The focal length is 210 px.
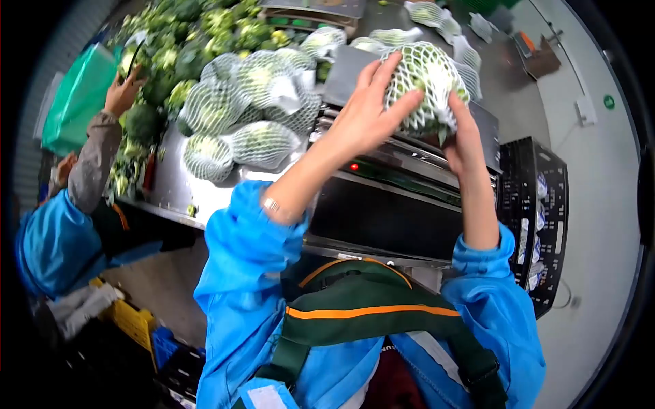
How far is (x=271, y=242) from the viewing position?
0.20 metres

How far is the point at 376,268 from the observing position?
43.7 cm

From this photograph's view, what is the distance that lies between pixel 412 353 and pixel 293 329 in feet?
0.41

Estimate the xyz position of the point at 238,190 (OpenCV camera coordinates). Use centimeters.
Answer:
(-11.6, -1.0, 23.4)

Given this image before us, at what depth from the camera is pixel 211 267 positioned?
20.0cm

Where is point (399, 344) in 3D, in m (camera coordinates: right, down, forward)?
(0.067, 0.152, 0.172)

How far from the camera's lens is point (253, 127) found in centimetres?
44.2

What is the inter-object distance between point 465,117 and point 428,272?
1.19m

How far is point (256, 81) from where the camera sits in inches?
14.83

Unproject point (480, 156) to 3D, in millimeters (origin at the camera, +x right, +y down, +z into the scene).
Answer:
(192, -55, 225)

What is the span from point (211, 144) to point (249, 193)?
11.12 inches

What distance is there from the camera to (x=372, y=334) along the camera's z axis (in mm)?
173

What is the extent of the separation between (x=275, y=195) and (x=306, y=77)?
1.206 ft

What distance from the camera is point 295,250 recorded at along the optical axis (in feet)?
0.86

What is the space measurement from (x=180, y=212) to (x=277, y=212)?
45.9cm

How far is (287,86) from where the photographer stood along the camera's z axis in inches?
15.50

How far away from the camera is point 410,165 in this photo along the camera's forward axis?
0.53 m
